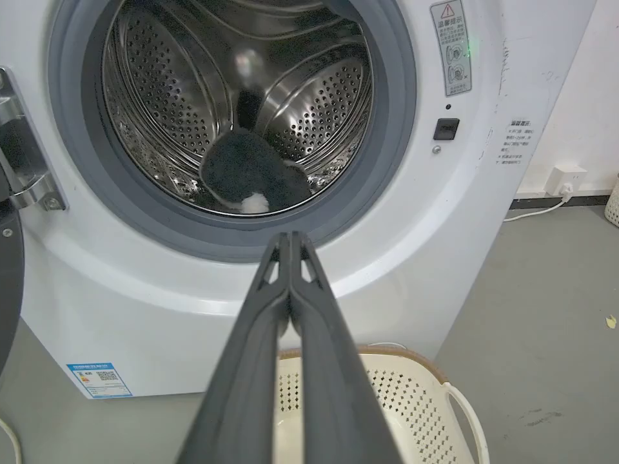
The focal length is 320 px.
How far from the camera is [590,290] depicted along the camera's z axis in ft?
2.65

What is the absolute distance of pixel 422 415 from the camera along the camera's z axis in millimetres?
489

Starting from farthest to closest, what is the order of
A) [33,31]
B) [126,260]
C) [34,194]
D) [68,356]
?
[68,356]
[126,260]
[34,194]
[33,31]

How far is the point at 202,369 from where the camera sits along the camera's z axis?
49.2cm

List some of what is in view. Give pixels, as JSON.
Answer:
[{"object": "drum", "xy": [171, 96]}]

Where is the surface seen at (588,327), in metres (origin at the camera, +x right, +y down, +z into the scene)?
(0.623, 0.215, 0.716)

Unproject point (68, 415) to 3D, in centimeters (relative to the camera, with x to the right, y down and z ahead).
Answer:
(-41.2, 31.6, 51.2)

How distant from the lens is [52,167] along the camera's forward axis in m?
0.29

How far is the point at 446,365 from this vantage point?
0.63 meters

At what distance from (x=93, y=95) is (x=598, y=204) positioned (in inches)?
58.34

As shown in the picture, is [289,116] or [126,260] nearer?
[126,260]

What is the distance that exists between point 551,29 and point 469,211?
0.18 meters

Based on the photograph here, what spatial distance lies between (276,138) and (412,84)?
42.7 cm

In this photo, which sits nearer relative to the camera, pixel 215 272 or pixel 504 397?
pixel 215 272

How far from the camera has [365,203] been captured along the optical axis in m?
0.36

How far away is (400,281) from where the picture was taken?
0.42 metres

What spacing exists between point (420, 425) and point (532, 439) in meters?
0.21

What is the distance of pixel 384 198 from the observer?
0.36 metres
